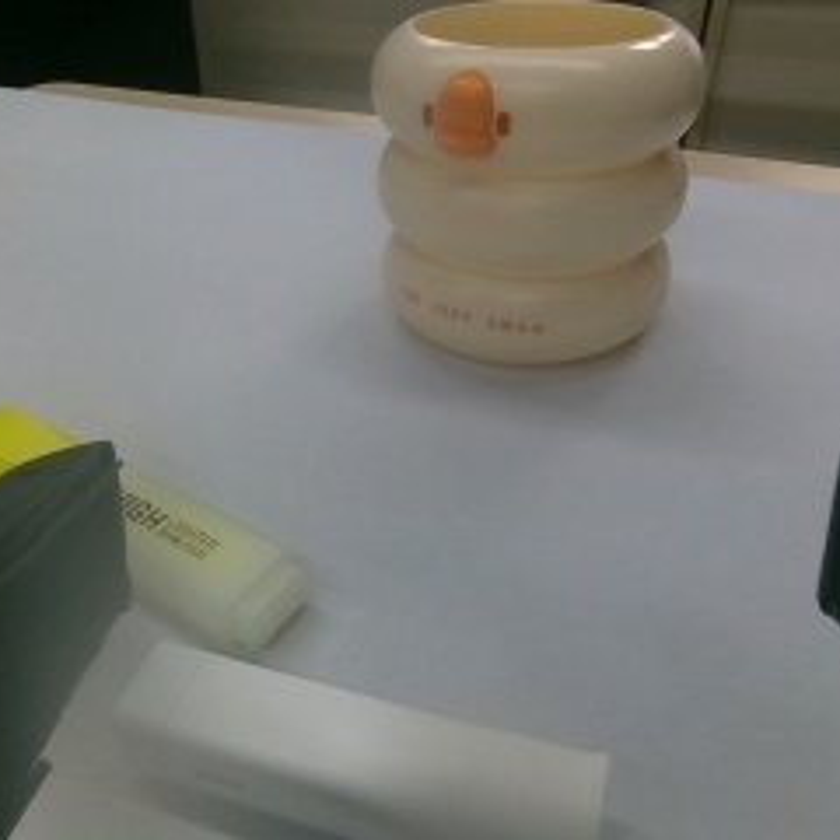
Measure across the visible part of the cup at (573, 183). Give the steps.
Actual size ≈ 9.7 cm
Edges: (379, 183), (687, 183)
Size in pixels = 687 - 379 = 308 px
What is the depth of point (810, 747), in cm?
14.8
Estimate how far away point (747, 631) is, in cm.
17.0
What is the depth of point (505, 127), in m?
0.204
